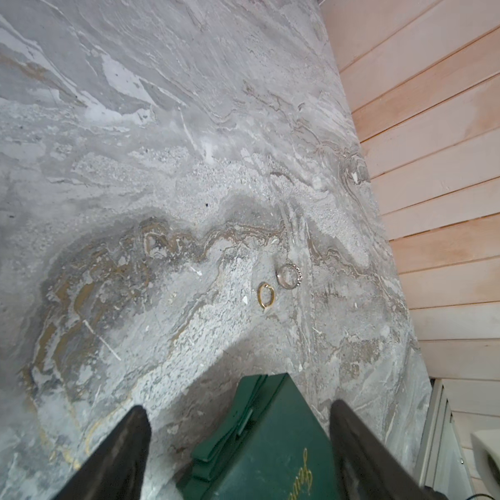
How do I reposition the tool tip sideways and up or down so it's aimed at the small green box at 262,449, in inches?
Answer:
0.5 inches right and 2.7 inches down
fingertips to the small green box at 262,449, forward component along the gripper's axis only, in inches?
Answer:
Approx. 1.2 inches
